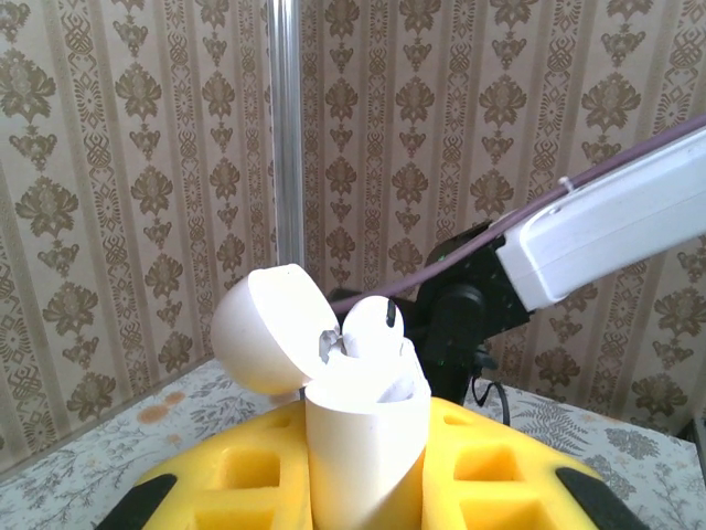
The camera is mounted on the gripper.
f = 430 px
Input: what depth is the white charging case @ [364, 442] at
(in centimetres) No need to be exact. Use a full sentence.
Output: From where the picture was taken, the white charging case @ [364, 442] is about 7 cm away.
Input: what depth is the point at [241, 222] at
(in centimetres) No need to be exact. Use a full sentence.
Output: From where the picture was taken, the point at [241, 222] is about 80 cm away.
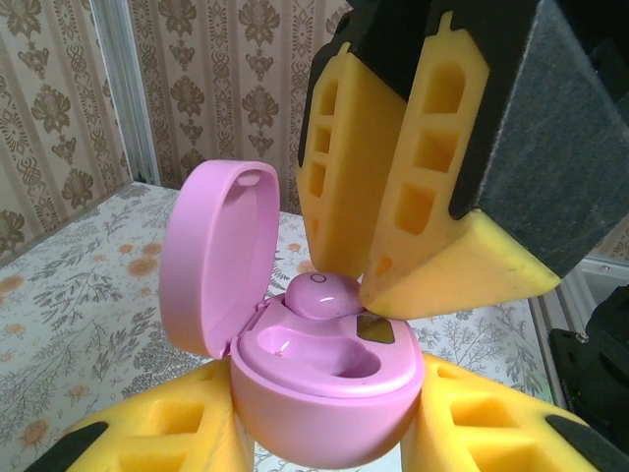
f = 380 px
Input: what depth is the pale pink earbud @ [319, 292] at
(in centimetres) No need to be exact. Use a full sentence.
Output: From where the picture was taken, the pale pink earbud @ [319, 292] is about 9 cm away.
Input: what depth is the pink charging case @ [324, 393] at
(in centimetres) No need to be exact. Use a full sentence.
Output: From where the picture was taken, the pink charging case @ [324, 393] is about 6 cm away.
